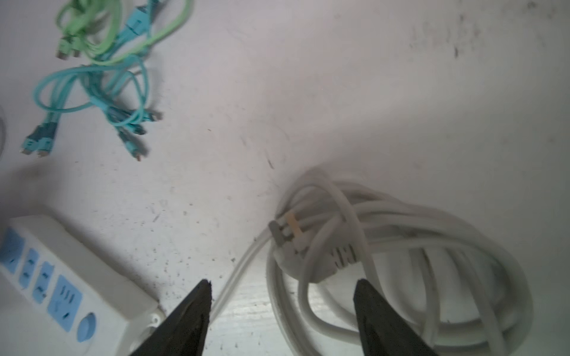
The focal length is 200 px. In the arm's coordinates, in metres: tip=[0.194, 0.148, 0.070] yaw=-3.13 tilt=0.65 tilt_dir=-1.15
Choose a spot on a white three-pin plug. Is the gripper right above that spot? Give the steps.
White three-pin plug: pixel (291, 260)
Where the gripper would land: (296, 267)
Error right in the image ≈ -0.003 m
Error up in the image ≈ 0.004 m
Image right, in the arm's axes = (cos(yaw), sin(yaw)) = (cos(-3.13), sin(-3.13)) = (-1.000, -0.012)
Image up, in the arm's axes = (-sin(yaw), cos(yaw)) = (0.012, -1.000)
Move = error right * image right + error up * image up = -0.003 * (-1.000, -0.012) + 0.004 * (0.012, -1.000) = (0.003, -0.004) m
Target = tip + move = (0.194, 0.148) + (0.003, -0.004) = (0.197, 0.144) m
Length of the move = sqrt(0.003^2 + (-0.004)^2) = 0.005 m
Lined up (within 0.02 m)? 0.005 < 0.02, so yes
